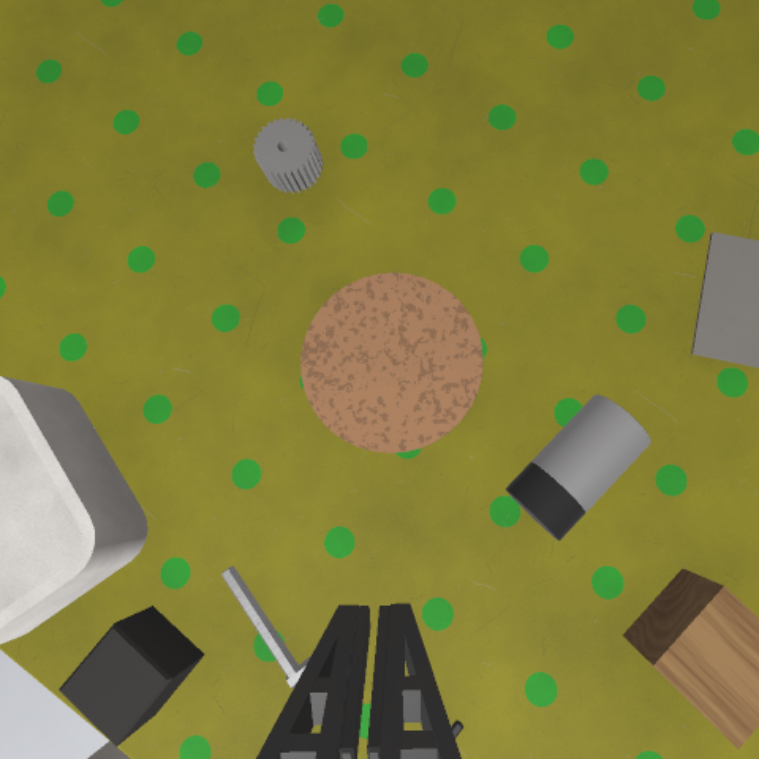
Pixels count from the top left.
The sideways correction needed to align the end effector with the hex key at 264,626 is 6.3 centimeters left.
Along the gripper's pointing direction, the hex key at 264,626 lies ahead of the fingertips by 12.2 centimeters.
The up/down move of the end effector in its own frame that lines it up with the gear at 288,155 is 9.4 centimeters up.
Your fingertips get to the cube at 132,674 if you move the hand 11.1 centimeters left, 11.2 centimeters down and 9.4 centimeters forward.
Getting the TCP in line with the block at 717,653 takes 12.5 centimeters right and 9.2 centimeters down.
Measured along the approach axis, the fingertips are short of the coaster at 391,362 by 18.0 centimeters.
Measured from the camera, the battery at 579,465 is 24.9 centimeters away.
